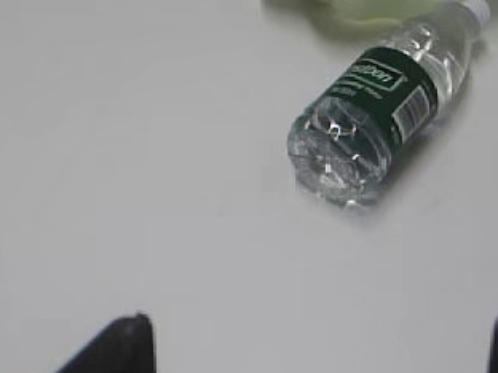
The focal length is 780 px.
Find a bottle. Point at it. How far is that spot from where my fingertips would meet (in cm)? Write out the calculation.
Where the fingertips would meet: pixel (315, 366), depth ~ 12.0 cm
Bottle: pixel (351, 134), depth ~ 43.0 cm
Forward = object depth - fingertip depth = 43.0 - 12.0 = 31.0 cm
Right of the fingertips ~ 2.6 cm
Down from the fingertips ~ -4.6 cm
Distance = sqrt(forward**2 + right**2 + down**2) = sqrt(31.0**2 + 2.6**2 + (-4.6)**2) = 31.4 cm
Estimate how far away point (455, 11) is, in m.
0.515
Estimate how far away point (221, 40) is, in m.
0.575
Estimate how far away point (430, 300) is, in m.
0.416
